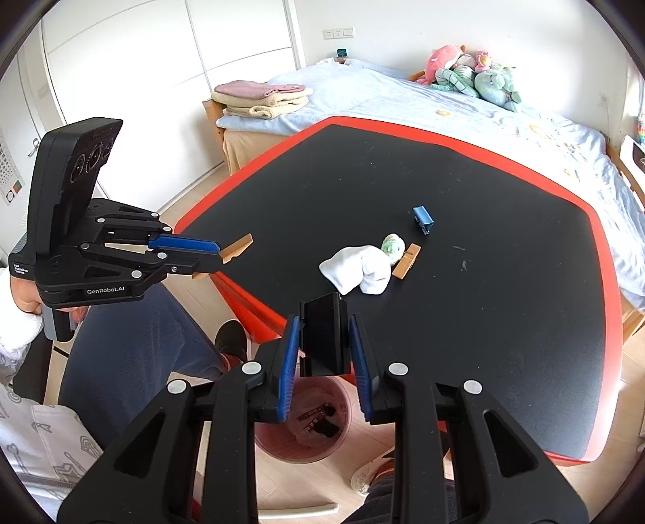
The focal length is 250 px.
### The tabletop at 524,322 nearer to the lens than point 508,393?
no

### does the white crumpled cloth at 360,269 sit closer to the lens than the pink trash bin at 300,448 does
yes

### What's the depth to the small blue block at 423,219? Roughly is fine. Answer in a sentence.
It's 28 cm away.

